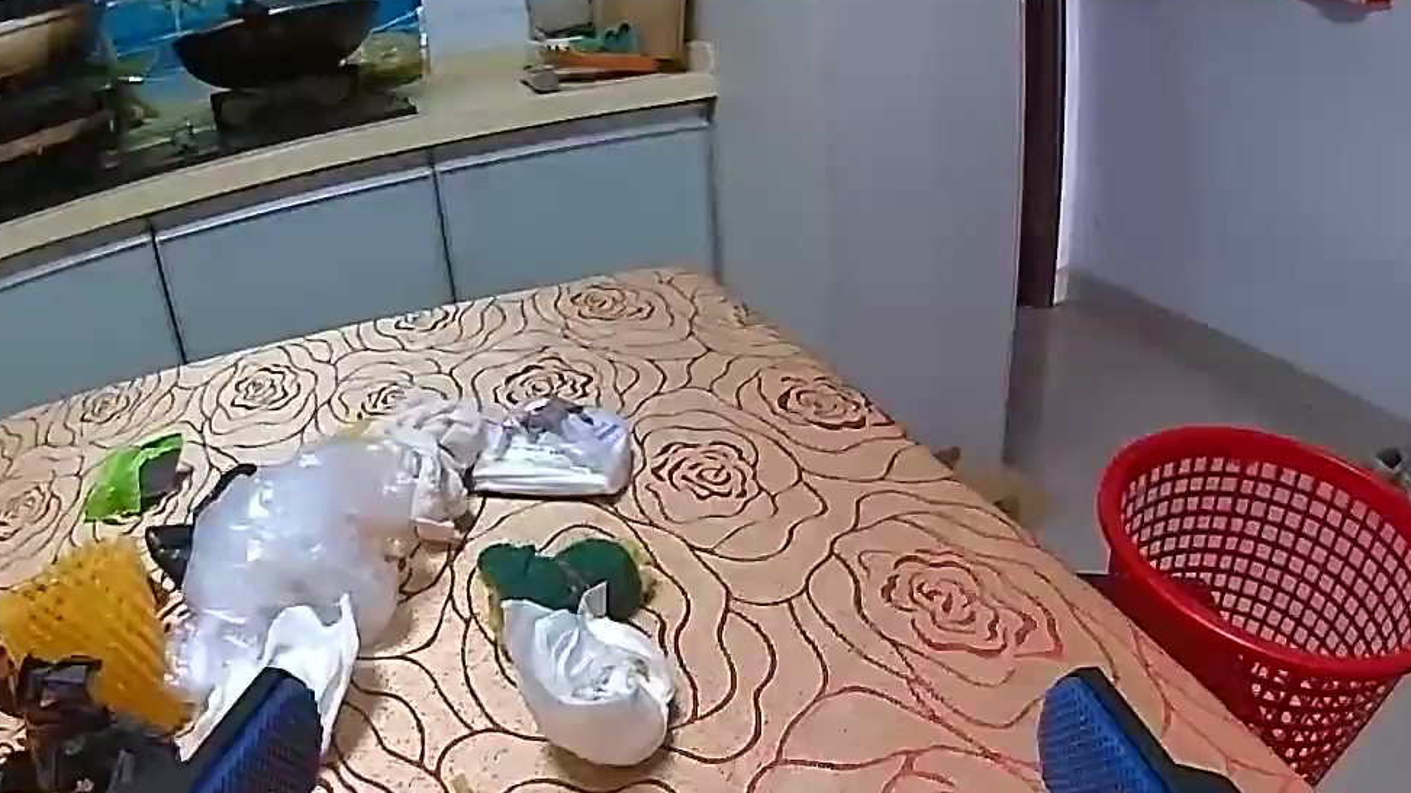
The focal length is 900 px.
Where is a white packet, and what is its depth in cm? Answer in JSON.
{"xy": [553, 451], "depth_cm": 43.2}
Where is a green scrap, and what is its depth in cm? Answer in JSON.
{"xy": [132, 476], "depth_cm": 43.8}
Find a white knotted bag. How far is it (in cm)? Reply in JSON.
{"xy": [596, 683], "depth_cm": 25.5}
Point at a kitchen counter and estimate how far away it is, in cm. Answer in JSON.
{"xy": [168, 197], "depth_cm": 92.1}
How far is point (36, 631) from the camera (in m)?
0.247
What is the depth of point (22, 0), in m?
0.918
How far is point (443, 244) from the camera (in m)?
1.090
